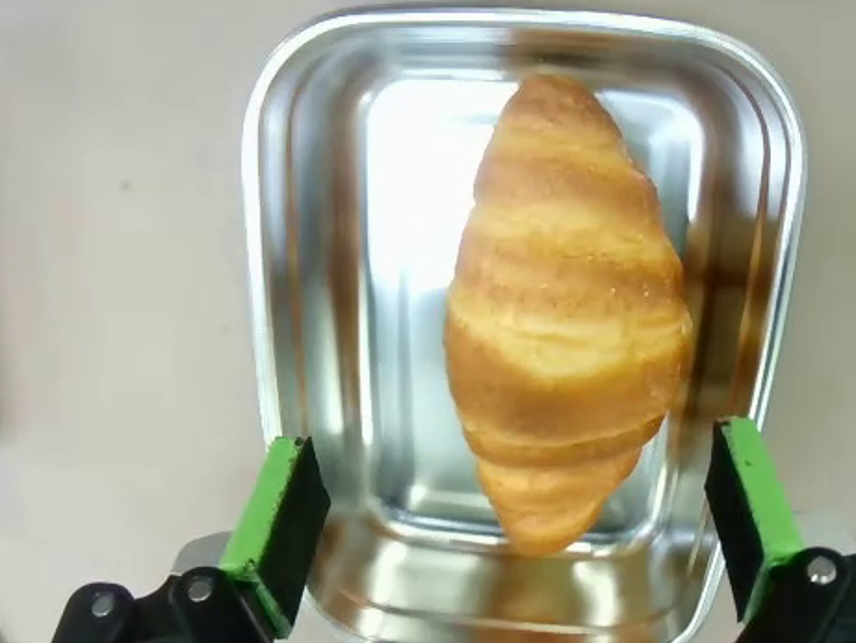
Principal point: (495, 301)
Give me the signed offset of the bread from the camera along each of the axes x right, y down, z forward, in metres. [0.016, 0.003, 0.152]
